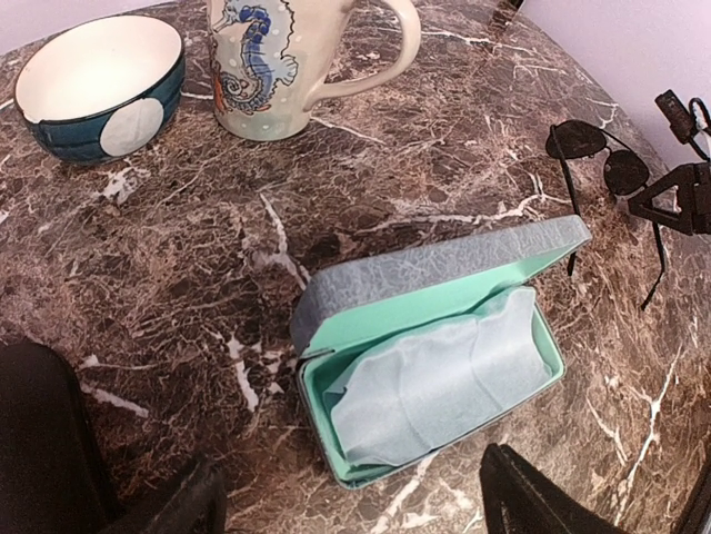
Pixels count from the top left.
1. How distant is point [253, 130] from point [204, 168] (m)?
0.042 m.
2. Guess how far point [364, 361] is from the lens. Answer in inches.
6.7 in.
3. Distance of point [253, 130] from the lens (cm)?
24.0 cm.
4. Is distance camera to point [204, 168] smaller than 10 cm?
Nope.
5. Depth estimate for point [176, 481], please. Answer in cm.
7.2 cm.
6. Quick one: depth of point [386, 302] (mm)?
128 mm.
